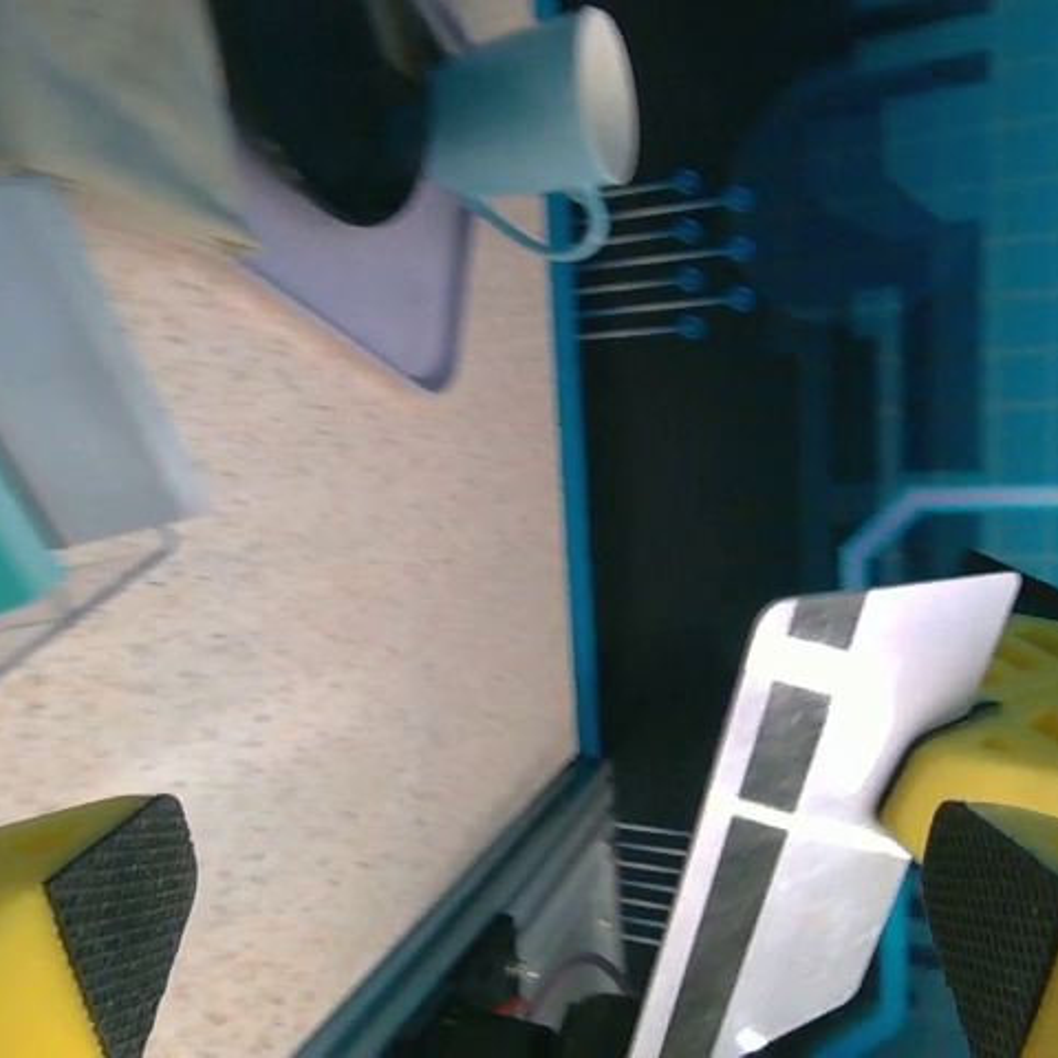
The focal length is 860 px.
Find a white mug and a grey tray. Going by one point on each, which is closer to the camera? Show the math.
White mug: at (523, 100), depth ≈ 42.5 cm
Grey tray: at (38, 353), depth ≈ 19.5 cm
Compare the depths: 19.5 < 42.5
Answer: grey tray
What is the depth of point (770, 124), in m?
0.633
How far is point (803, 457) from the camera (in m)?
0.662
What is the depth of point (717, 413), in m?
0.683
